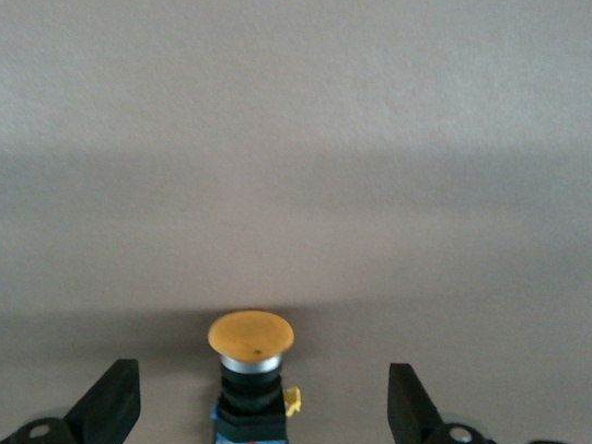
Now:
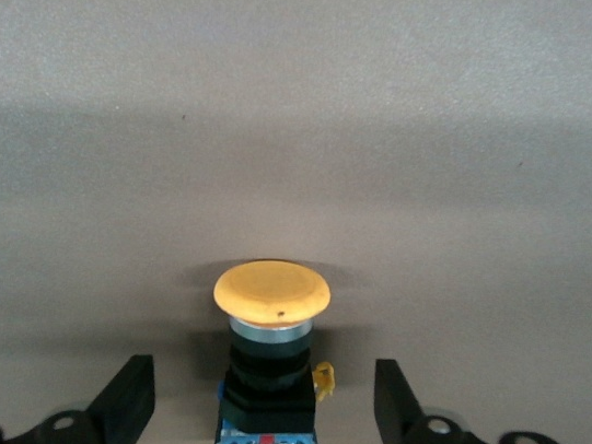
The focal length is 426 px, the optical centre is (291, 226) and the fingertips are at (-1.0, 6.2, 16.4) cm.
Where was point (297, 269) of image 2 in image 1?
[269, 317]
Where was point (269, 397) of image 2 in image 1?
[251, 414]
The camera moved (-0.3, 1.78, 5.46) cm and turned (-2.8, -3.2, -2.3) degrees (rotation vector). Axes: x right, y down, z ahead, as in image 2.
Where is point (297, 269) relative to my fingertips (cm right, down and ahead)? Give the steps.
Same point in image 1: (269, 317)
Lens distortion: small
Without the rotation = (269, 317) rotated by (2.8, 3.2, 2.3) degrees = (290, 295)
Disparity in y = 295 - 269 = 26 px
Pixels from centre = 295 - 226 = 69 px
Depth = (focal length * move down - pixels from centre * move ahead) / disparity = (426 * 1.78 - 69 * 5.46) / 26 = (758.28 - 376.74) / 26 = 381.54 / 26 = 14.7 cm
Right of the camera = (x - centre x) * depth / focal length = (297 - 291) * 14.7 / 426 = 0.2 cm
Down from the camera = (y - centre y) * depth / focal length = (269 - 226) * 14.7 / 426 = 1.5 cm
From the fingertips = (right, down, depth) - fingertips = (0.2, 1.5, 14.7) - (-1.0, 6.2, 16.4) = (1.2, -4.7, -1.7) cm
Is that point where the fingertips would close? no
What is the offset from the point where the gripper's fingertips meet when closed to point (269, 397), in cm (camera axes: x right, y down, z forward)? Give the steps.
Same point in image 1: (251, 414)
Lens distortion: small
Without the rotation = (251, 414) rotated by (2.8, 3.2, 2.3) degrees = (269, 388)
Disparity in y = 388 - 397 = -9 px, too small to triangulate
Depth ~ 14.1 cm
Right of the camera = (x - centre x) * depth / focal length = (269 - 291) * 14.1 / 426 = -0.7 cm
Down from the camera = (y - centre y) * depth / focal length = (397 - 226) * 14.1 / 426 = 5.7 cm
From the fingertips = (right, down, depth) - fingertips = (-0.7, 5.7, 14.1) - (-1.0, 6.2, 16.4) = (0.3, -0.5, -2.3) cm
Is that point where the fingertips would close? yes
